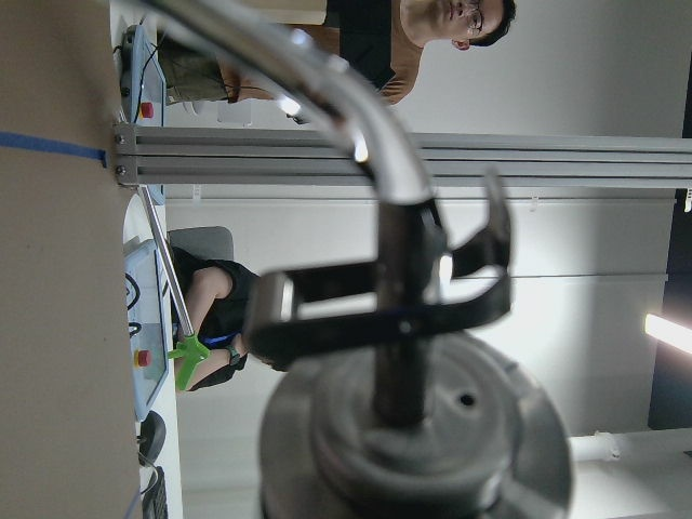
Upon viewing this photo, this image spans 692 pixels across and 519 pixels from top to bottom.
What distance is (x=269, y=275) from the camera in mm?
181

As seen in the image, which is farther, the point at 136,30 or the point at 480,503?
the point at 136,30

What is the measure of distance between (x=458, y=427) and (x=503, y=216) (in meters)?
0.07

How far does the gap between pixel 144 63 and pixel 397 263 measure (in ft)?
3.15

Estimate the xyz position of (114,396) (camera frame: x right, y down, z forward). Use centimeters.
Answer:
(-24.9, 14.8, 53.4)

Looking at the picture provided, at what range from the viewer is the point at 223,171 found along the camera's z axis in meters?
0.54

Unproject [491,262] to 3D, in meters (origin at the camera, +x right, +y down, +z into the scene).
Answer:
(0.050, 0.002, 0.173)

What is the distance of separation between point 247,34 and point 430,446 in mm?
151

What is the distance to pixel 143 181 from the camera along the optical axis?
0.54 meters

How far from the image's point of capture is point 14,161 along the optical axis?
339mm

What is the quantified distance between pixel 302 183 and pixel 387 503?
1.473 feet

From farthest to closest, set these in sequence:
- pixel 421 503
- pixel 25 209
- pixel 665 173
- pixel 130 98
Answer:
pixel 130 98 → pixel 665 173 → pixel 25 209 → pixel 421 503

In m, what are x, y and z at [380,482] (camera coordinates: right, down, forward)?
(0.010, 0.066, 0.146)

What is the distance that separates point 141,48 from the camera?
3.028ft

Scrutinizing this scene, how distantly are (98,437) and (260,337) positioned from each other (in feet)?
1.38

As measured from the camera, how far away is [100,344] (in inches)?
19.41

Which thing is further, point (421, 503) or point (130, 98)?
point (130, 98)

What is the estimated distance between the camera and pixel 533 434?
0.540ft

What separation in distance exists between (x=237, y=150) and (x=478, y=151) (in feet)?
0.91

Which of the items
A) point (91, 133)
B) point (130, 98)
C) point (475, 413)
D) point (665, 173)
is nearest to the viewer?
point (475, 413)

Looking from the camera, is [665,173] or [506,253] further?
[665,173]

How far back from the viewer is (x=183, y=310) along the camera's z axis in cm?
102.6

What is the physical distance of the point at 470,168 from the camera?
59.2 centimetres
